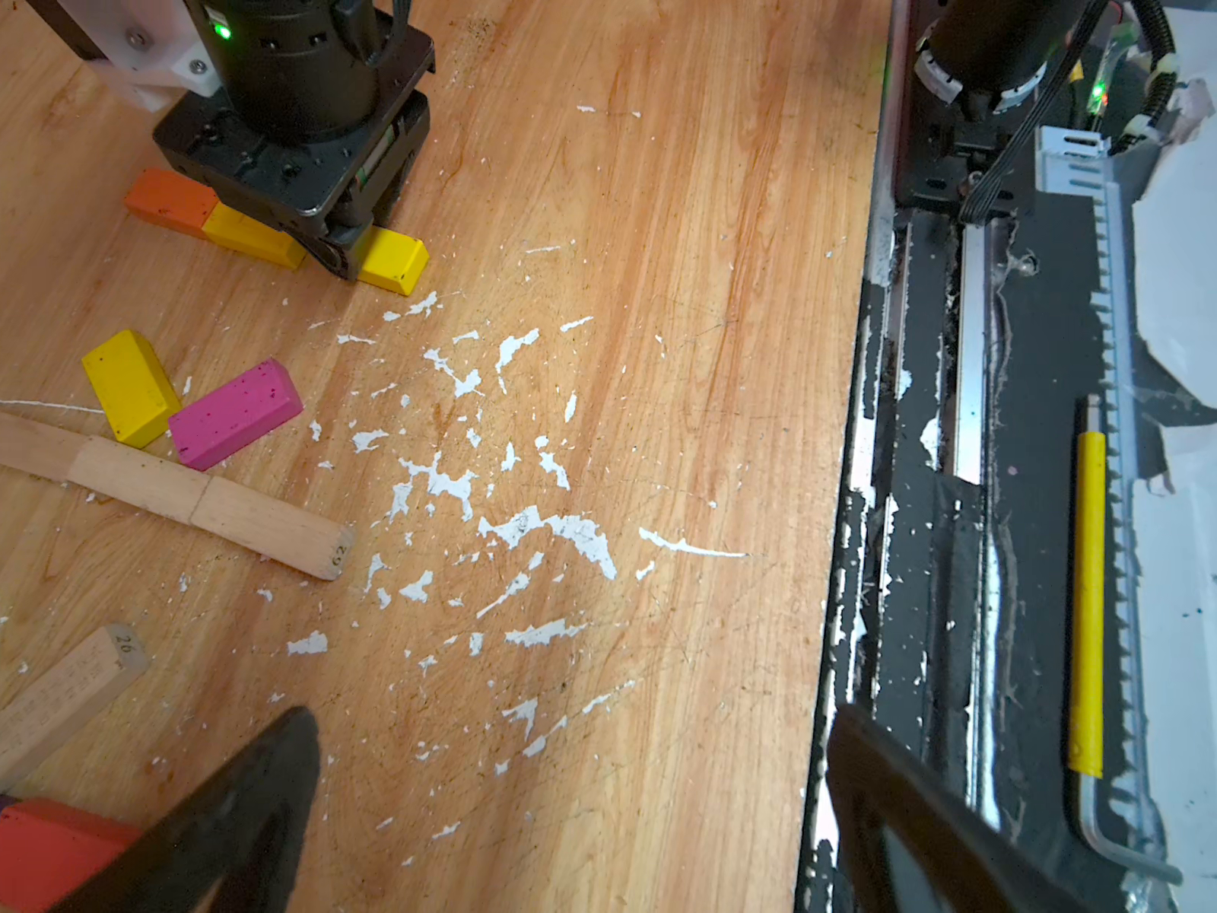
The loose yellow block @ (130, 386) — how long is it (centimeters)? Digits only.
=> 6.3
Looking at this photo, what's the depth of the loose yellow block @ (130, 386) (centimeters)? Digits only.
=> 27.6
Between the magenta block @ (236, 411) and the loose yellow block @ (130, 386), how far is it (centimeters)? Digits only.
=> 6.6
